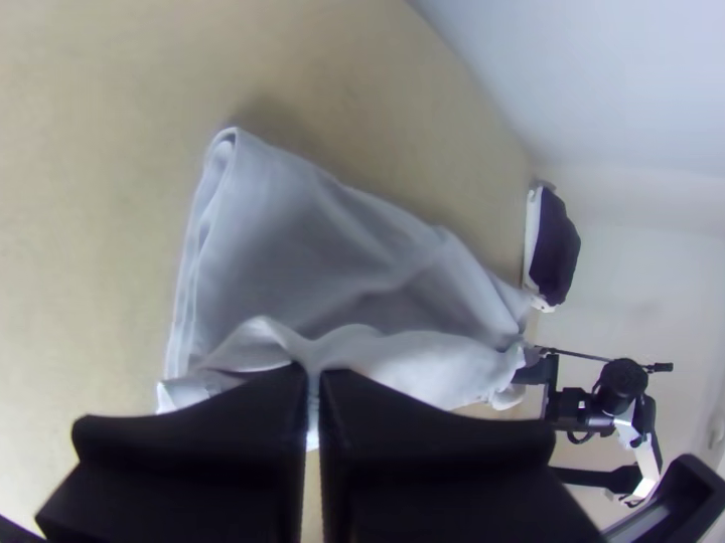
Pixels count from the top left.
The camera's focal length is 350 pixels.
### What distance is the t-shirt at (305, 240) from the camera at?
176 mm.

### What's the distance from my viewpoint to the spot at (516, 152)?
574 mm.

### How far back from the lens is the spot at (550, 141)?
913 mm.

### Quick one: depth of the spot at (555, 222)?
643 mm.

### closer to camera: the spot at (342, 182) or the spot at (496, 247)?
The spot at (342, 182).

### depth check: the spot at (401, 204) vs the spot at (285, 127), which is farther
The spot at (401, 204).

